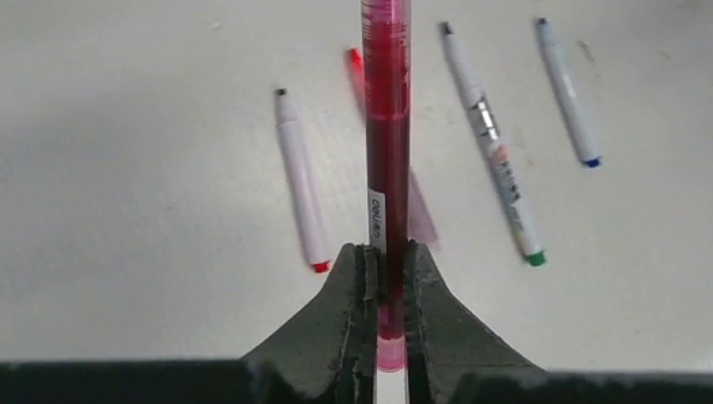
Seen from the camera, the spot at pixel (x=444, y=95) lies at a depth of 0.298 m.
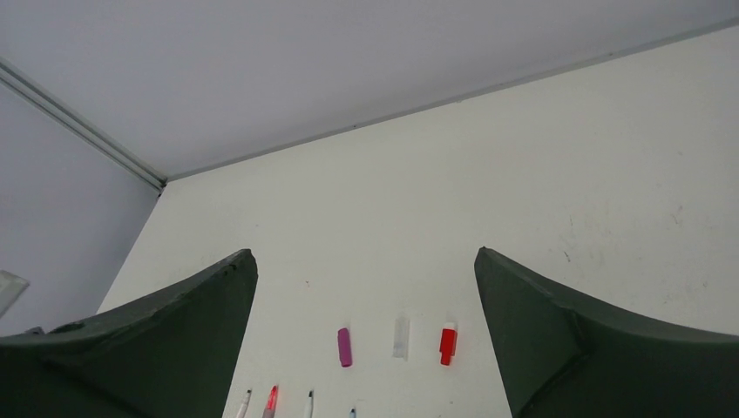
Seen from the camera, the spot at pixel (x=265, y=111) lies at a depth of 0.685 m.
